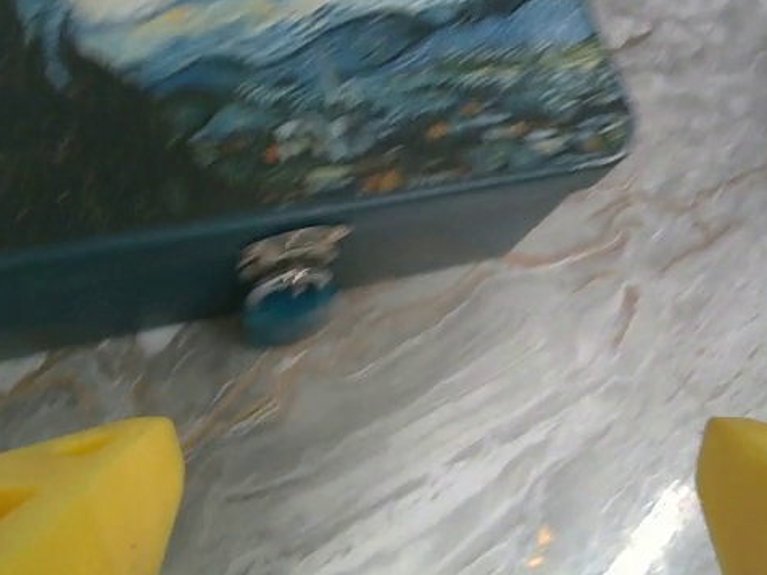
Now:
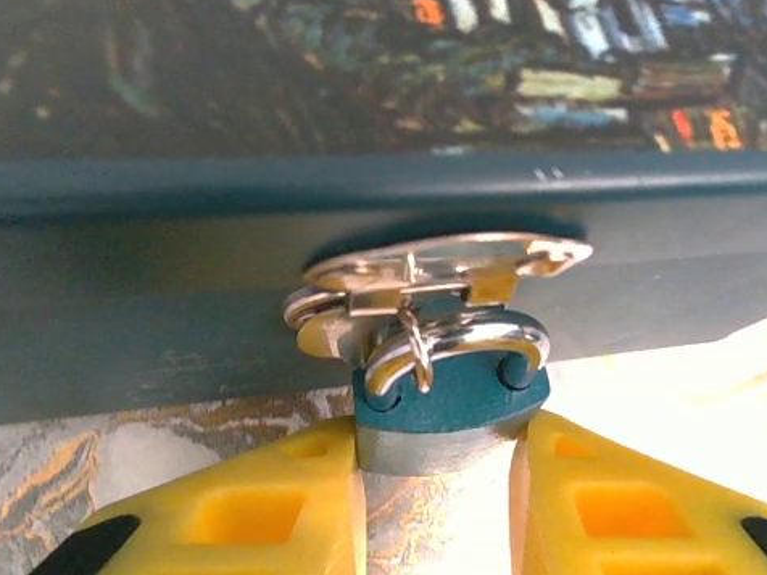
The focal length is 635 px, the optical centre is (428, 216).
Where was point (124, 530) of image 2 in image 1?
on the gripper
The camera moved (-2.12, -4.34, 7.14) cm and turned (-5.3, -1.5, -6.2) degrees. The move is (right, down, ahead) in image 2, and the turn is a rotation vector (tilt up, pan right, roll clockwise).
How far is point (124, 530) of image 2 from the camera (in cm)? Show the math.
Match in image 1: it moves with the camera, so can't triangulate
Estimated depth ≈ 6.1 cm
